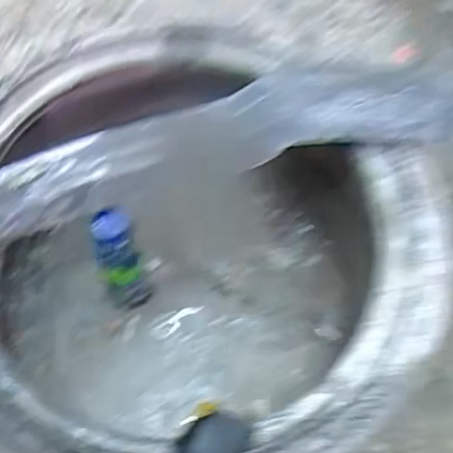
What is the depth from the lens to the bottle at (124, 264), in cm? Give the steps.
Opposite edges: (103, 210), (134, 308)
Real span across the line of sight ≈ 13.1 cm
Apparent span = √((134 - 103)² + (308 - 210)²) = 103 px
Focal length ≈ 600 px
Distance from the camera = focal length · real span / apparent span = 600 · 13.1 / 103 = 76.3 cm
